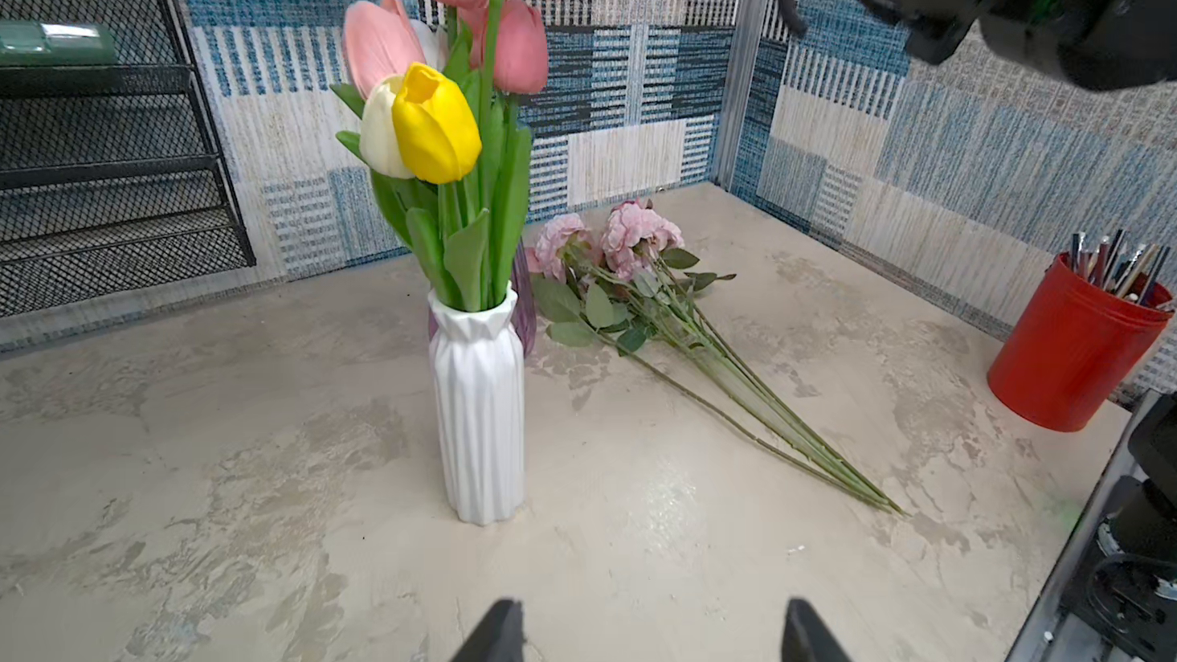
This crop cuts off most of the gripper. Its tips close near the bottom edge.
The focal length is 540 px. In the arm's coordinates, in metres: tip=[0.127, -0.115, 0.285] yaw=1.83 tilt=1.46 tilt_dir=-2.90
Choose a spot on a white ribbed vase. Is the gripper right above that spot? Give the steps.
White ribbed vase: at (479, 405)
Where the gripper would land: below the image
Gap right in the image ≈ -0.097 m
Gap up in the image ≈ 0.212 m
Image right, in the arm's axes = (cos(yaw), sin(yaw)) = (cos(1.83), sin(1.83)) = (-0.256, 0.967)
Image up, in the arm's axes = (-sin(yaw), cos(yaw)) = (-0.967, -0.256)
Move = gap right × image right + gap up × image up = -0.097 × (-0.256, 0.967) + 0.212 × (-0.967, -0.256) = (-0.180, -0.148) m
New position = tip + move = (0.127, -0.115) + (-0.180, -0.148) = (-0.053, -0.263) m
Length of the move = √((-0.180)² + (-0.148)²) = 0.233 m
Lined up (within 0.02 m)? 0.233 ≥ 0.02, so no
